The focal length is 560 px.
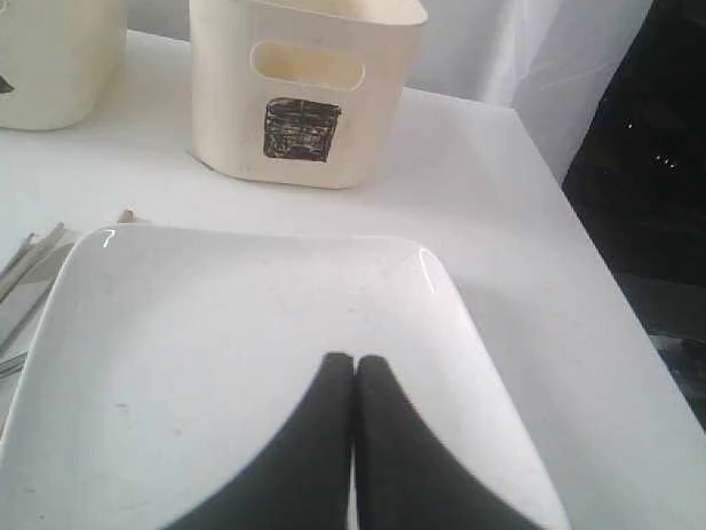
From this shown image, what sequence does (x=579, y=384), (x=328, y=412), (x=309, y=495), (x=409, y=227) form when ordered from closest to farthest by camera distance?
(x=309, y=495) < (x=328, y=412) < (x=579, y=384) < (x=409, y=227)

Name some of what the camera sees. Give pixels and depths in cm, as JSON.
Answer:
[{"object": "large white plate", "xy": [220, 334], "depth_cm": 34.1}]

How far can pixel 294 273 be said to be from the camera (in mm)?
392

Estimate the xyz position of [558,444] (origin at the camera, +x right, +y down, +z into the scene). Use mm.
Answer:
(121, 106, 339)

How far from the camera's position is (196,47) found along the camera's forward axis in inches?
15.71

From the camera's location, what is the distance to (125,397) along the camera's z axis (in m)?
0.30

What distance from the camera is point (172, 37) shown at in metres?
0.76

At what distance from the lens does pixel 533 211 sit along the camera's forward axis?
1.802ft

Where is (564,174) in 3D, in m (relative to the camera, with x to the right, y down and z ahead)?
(0.350, -0.150, 0.930)

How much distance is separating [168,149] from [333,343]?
0.834 feet

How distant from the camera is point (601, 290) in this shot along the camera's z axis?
0.47 meters

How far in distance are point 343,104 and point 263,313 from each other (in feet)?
0.57

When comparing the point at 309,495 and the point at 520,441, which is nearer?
the point at 309,495

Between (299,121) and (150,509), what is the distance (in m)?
0.29

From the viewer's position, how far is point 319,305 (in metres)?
0.38

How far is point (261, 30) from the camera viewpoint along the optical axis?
0.37 metres

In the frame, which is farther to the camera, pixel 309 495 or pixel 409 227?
pixel 409 227

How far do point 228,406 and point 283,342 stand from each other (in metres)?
0.06
